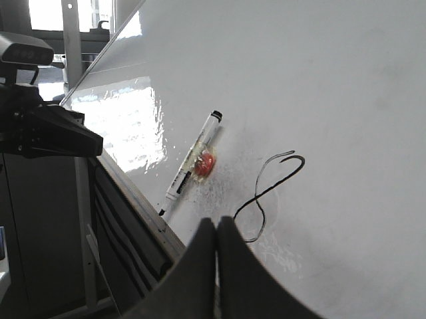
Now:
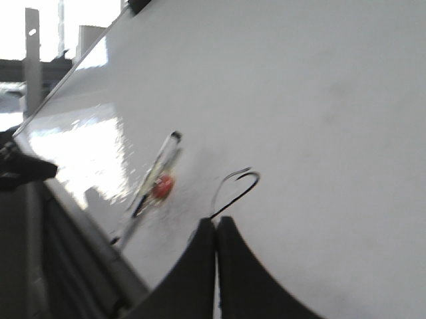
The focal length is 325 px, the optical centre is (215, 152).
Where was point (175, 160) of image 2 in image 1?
[217, 139]
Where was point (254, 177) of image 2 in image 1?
[298, 161]
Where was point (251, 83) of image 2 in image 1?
[295, 62]
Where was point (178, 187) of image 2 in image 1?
[220, 165]
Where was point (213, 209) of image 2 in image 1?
[257, 190]
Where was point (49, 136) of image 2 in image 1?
[91, 109]
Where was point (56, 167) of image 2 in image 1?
[102, 139]
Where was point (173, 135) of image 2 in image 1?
[213, 114]
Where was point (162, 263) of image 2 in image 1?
hidden
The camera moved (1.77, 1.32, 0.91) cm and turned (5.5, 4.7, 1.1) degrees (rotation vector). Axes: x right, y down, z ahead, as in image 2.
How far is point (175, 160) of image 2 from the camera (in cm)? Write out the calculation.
Same point in image 1: (217, 139)
Lens distortion: small
With the camera's turn undone = (217, 139) rotated by (-5.5, -4.7, -1.1) degrees = (190, 170)
Disparity in x = 190 - 175 = 15 px
Pixels from centre = 190 - 215 = -25 px
Depth = (focal length · move right - pixels from centre · move ahead) / disparity = (325 · 1.77 - (-25) · 0.91) / 15 = (575.25 - (-22.75)) / 15 = 598 / 15 = 39.9 cm
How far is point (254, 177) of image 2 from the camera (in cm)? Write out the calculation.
Same point in image 1: (298, 161)
Lens distortion: small
With the camera's turn undone = (298, 161) rotated by (-5.5, -4.7, -1.1) degrees = (271, 191)
Disparity in x = 271 - 254 = 17 px
Pixels from centre = 271 - 215 = 56 px
Depth = (focal length · move right - pixels from centre · move ahead) / disparity = (325 · 1.77 - 56 · 0.91) / 17 = (575.25 - 50.96) / 17 = 524.29 / 17 = 30.8 cm
